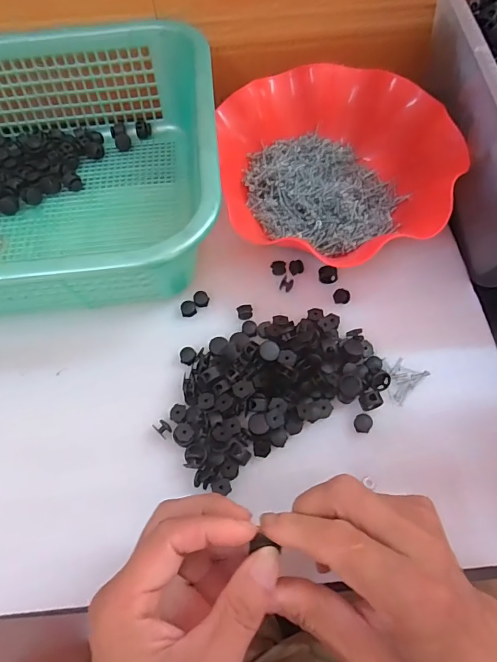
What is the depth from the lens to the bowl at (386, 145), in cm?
39.6
